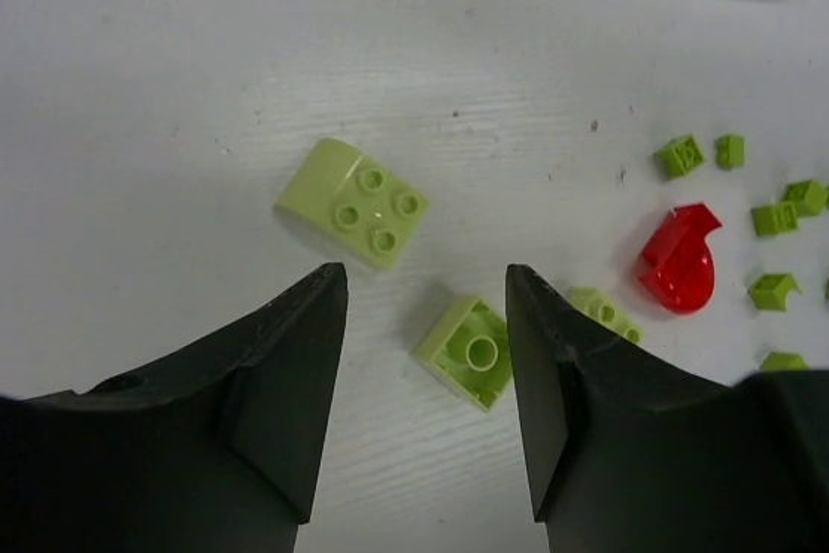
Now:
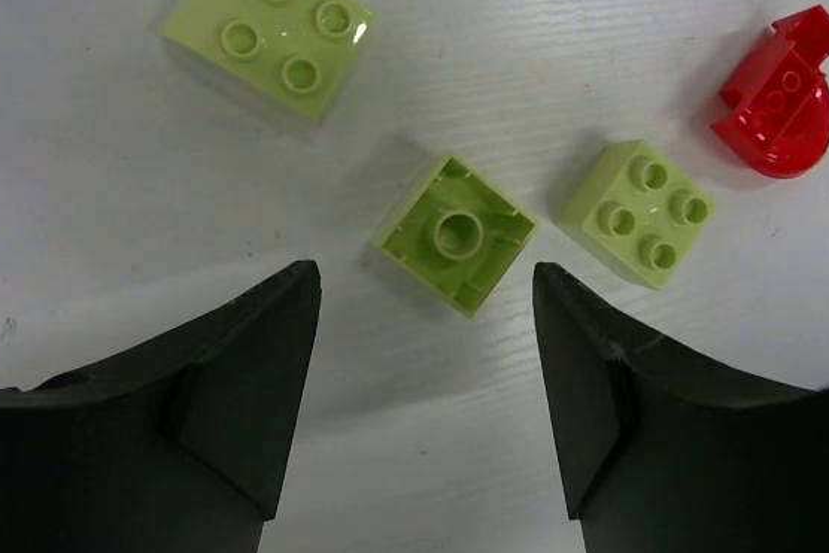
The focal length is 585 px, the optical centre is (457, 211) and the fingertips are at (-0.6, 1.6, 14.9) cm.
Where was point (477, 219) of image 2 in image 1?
[494, 342]
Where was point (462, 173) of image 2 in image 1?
[485, 310]
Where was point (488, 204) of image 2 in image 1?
[501, 332]
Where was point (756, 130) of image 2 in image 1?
[668, 282]
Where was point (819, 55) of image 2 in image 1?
[703, 234]
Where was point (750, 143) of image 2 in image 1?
[664, 291]
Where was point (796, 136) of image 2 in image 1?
[692, 286]
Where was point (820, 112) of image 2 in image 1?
[706, 270]
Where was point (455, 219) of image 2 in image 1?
[479, 342]
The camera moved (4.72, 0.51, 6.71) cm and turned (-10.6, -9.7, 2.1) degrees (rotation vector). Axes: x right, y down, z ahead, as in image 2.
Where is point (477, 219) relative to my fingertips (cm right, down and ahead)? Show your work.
Same point in image 1: (494, 342)
Lens distortion: small
Without the rotation = (494, 342) rotated by (10.6, 9.7, -2.1) degrees = (596, 230)
Parallax in x = 596 - 477 = 119 px
Pixels from centre = 596 - 457 = 139 px
Depth = (focal length * move right - pixels from centre * move ahead) / parallax = (585 * 4.72 - 139 * 6.71) / 119 = (2761.2 - 932.69) / 119 = 1828.51 / 119 = 15.4 cm
Right of the camera = (x - centre x) * depth / focal length = (477 - 457) * 15.4 / 585 = 0.5 cm
Down from the camera = (y - centre y) * depth / focal length = (219 - 211) * 15.4 / 585 = 0.2 cm
Offset = (right, down, depth) - fingertips = (0.5, 0.2, 15.4) - (-0.6, 1.6, 14.9) = (1.1, -1.4, 0.5) cm
Is that point where the fingertips would close? maybe
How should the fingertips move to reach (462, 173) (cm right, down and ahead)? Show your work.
Same point in image 1: (485, 310)
Lens distortion: small
Without the rotation = (485, 310) rotated by (10.6, 9.7, -2.1) degrees = (587, 199)
Parallax in x = 587 - 462 = 125 px
Pixels from centre = 587 - 457 = 130 px
Depth = (focal length * move right - pixels from centre * move ahead) / parallax = (585 * 4.72 - 130 * 6.71) / 125 = (2761.2 - 872.3) / 125 = 1888.9 / 125 = 15.1 cm
Right of the camera = (x - centre x) * depth / focal length = (462 - 457) * 15.1 / 585 = 0.1 cm
Down from the camera = (y - centre y) * depth / focal length = (173 - 211) * 15.1 / 585 = -1.0 cm
Offset = (right, down, depth) - fingertips = (0.1, -1.0, 15.1) - (-0.6, 1.6, 14.9) = (0.7, -2.6, 0.2) cm
Is that point where the fingertips would close? no
